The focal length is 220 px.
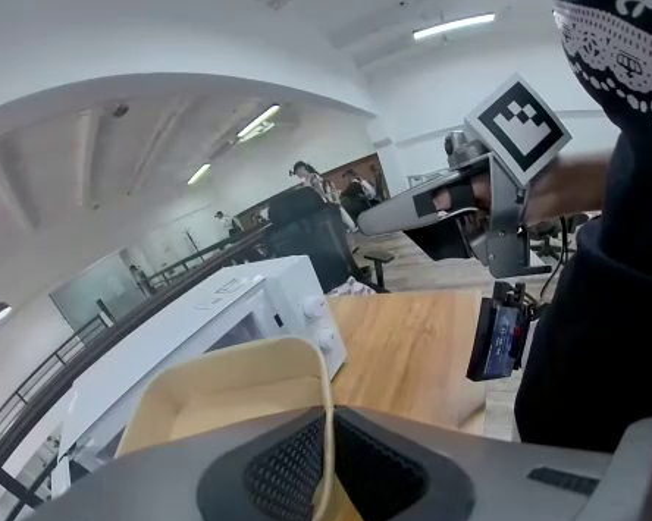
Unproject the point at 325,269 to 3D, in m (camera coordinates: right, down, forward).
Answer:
(-0.005, 0.057, 1.477)

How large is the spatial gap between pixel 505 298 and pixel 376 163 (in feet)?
17.067

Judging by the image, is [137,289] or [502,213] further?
[137,289]

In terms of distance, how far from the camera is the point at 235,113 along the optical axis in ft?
13.328

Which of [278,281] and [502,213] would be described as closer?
[502,213]

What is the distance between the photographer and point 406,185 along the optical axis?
4.669 metres

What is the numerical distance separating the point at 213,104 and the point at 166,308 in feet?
15.069

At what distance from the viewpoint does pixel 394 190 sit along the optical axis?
15.864 ft

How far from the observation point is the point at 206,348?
246 millimetres

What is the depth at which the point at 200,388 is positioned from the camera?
0.464 ft

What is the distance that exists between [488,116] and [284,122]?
216.57 inches

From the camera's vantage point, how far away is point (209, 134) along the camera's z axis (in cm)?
434.4

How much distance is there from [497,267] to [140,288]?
6030mm

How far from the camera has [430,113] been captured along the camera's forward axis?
372.8cm

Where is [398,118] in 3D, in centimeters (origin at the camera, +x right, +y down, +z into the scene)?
(145.5, -297.7, 417.8)

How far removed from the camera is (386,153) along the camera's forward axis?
4.601 m

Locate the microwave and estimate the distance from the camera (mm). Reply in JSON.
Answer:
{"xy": [243, 307], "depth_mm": 300}

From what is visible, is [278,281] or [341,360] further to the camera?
[341,360]
